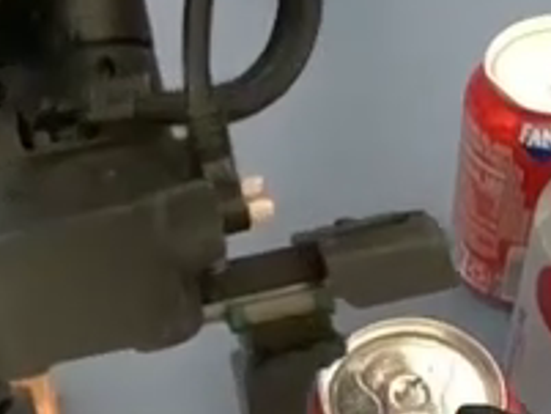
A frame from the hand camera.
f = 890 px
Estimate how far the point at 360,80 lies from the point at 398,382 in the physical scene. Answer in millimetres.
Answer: Estimated: 314 mm.
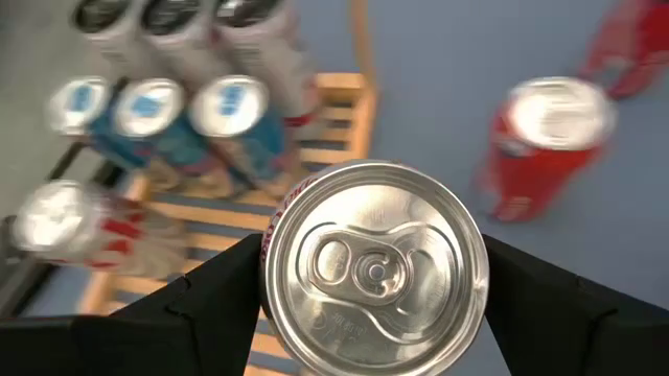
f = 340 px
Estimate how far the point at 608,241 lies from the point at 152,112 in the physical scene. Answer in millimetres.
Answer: Estimated: 401 mm.
